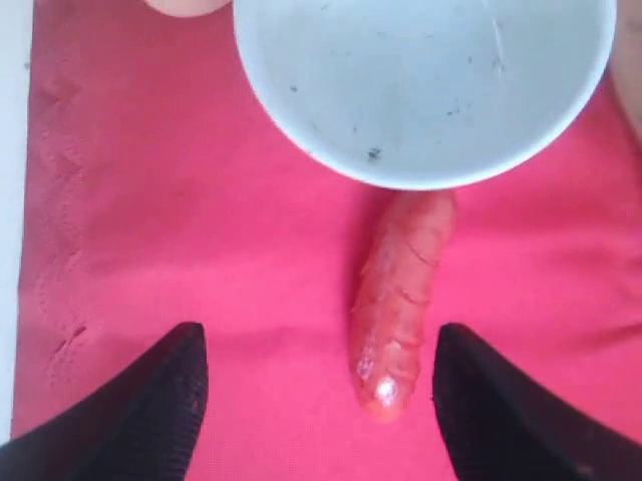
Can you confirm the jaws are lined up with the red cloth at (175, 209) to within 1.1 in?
no
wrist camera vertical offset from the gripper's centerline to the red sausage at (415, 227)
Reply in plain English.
In the tool frame, the up-or-down offset from the tool line to the red sausage is 0.2 in up.
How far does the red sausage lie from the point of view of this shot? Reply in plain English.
As far as I can tell, the red sausage is 7.4 in from the camera.
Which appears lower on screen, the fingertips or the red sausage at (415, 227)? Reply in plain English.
In the frame, the fingertips appear lower than the red sausage at (415, 227).
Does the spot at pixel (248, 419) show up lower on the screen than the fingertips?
Yes.
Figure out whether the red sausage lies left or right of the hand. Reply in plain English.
Horizontally, the red sausage is offset from the gripper to the right.
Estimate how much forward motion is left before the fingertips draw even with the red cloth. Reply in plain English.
In the gripper's forward direction, the gap from the tips to the red cloth measures 4.0 in.
